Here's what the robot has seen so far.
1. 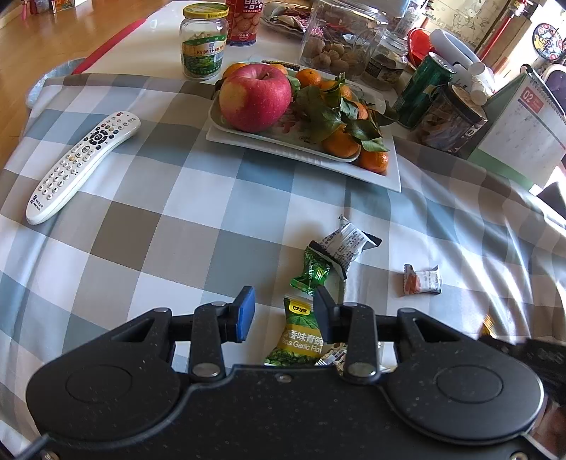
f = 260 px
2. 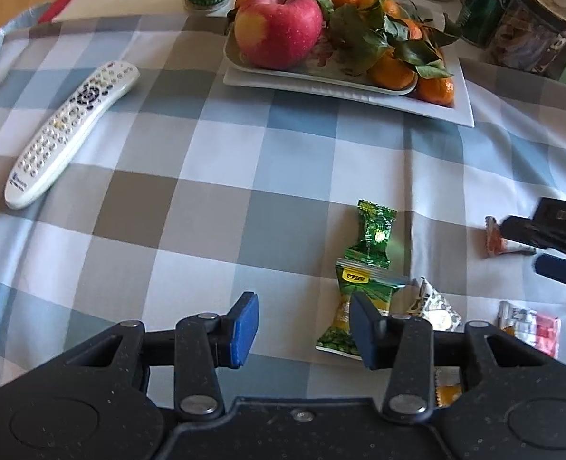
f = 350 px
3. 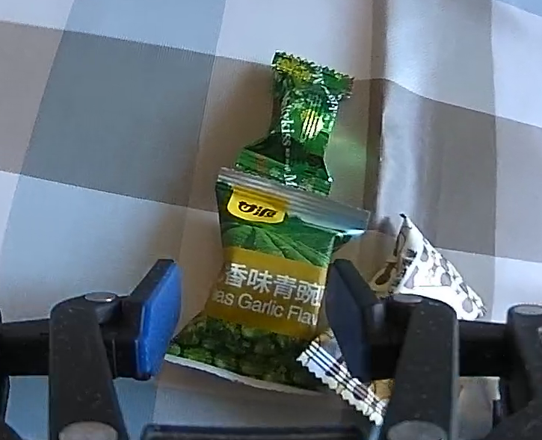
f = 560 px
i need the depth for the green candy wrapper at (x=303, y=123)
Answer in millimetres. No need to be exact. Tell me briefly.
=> It's about 195 mm away.
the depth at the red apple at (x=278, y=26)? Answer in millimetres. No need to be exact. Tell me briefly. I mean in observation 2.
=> 243 mm or so.
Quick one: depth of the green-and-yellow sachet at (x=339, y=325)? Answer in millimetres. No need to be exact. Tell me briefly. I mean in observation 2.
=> Around 232 mm.
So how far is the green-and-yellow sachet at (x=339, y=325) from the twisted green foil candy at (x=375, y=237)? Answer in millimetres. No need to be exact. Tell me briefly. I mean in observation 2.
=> Straight line: 72 mm.
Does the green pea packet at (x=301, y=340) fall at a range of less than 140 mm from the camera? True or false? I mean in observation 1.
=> false
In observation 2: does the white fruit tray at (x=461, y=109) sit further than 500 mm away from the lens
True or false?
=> false
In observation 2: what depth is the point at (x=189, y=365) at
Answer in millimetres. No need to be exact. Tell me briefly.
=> About 75 mm from the camera.
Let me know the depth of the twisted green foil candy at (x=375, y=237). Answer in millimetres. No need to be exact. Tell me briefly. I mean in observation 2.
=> Somewhere near 258 mm.
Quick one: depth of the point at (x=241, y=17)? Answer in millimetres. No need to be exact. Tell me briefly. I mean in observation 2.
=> 251 mm from the camera.
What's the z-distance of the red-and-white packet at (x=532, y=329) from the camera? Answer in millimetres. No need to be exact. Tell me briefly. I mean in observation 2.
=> That's 236 mm.
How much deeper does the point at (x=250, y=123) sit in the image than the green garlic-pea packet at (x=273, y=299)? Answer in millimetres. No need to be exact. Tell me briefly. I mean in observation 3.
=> Depth difference is 36 mm.
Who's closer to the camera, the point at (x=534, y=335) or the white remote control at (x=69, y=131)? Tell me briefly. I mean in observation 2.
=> I'd say the point at (x=534, y=335).
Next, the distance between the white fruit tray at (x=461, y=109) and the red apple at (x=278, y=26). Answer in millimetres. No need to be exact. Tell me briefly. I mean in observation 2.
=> Close to 194 mm.
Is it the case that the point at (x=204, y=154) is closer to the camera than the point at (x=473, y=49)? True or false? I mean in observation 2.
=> true
